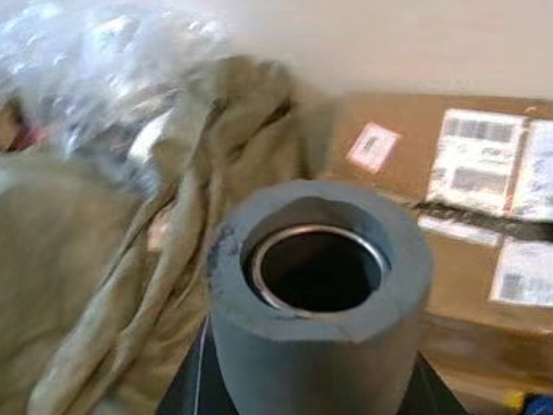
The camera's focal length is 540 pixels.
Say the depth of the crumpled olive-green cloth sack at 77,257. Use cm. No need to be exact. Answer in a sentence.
That's 66 cm.
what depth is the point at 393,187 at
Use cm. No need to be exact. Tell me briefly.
73 cm.
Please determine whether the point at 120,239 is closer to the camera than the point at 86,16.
Yes.
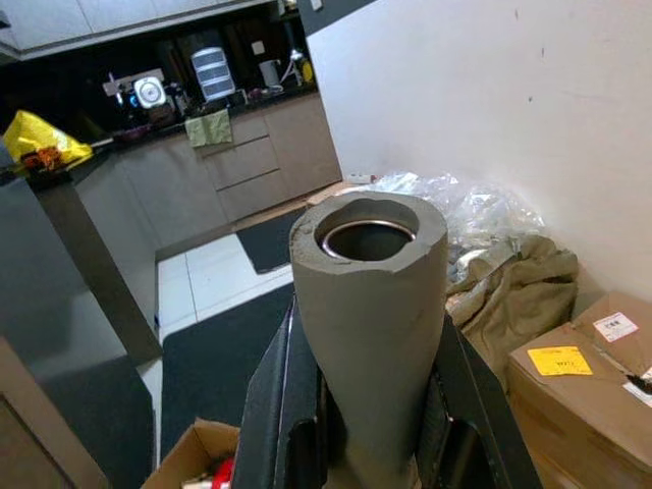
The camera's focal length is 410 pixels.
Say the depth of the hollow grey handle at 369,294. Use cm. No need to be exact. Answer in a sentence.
That's 6 cm.
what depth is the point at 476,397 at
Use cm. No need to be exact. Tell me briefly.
7 cm.
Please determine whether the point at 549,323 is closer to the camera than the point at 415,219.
No.
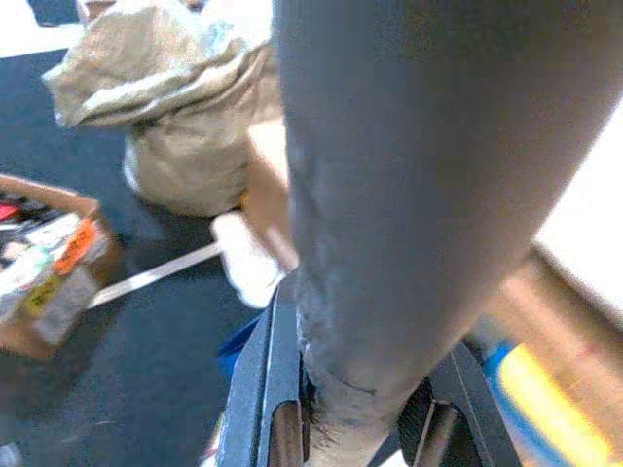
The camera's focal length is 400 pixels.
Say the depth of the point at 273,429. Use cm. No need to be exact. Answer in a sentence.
That's 6 cm.
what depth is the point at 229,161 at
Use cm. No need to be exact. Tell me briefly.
94 cm.
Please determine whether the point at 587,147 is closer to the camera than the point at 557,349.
Yes.
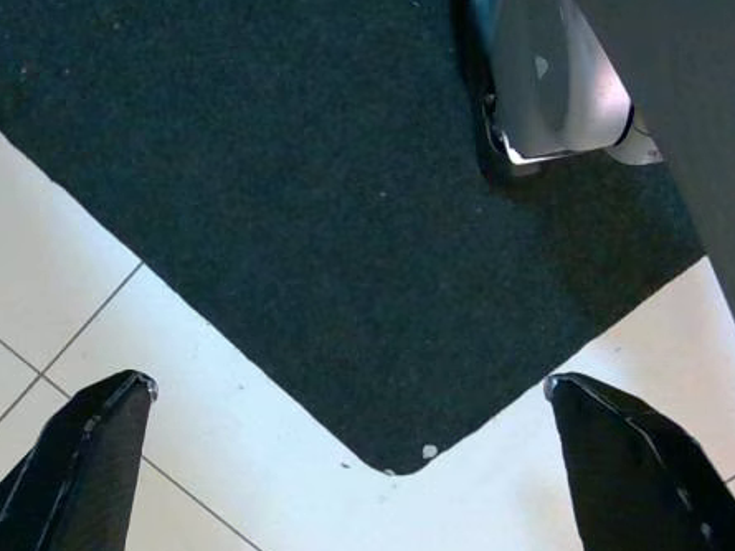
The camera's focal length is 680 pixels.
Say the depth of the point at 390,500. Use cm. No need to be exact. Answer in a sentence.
That's 76 cm.
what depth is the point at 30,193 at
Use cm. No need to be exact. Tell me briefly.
62 cm.
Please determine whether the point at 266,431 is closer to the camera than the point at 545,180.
No.
